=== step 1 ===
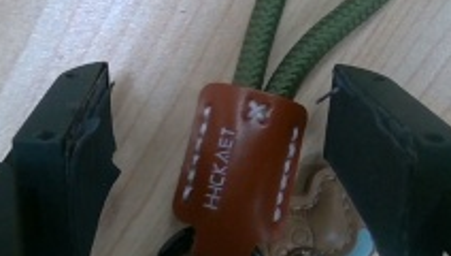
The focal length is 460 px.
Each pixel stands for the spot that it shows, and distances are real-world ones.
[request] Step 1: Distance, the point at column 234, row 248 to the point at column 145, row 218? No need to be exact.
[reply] Roughly 26 millimeters
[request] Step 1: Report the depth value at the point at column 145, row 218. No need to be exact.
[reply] Roughly 118 millimeters
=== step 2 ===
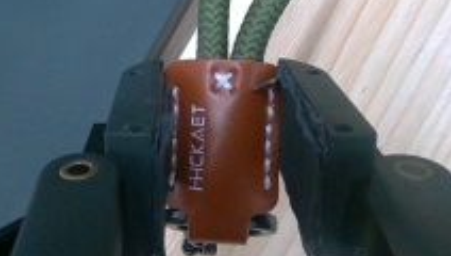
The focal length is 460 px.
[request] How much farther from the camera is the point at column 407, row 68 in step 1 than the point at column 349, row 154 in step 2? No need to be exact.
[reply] 43 millimeters
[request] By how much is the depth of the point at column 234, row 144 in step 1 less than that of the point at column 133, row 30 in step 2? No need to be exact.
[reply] 86 millimeters
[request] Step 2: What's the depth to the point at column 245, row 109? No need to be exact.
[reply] Roughly 97 millimeters
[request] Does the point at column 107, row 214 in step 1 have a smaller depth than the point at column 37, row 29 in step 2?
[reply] Yes
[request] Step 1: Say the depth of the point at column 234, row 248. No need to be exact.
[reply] Roughly 105 millimeters
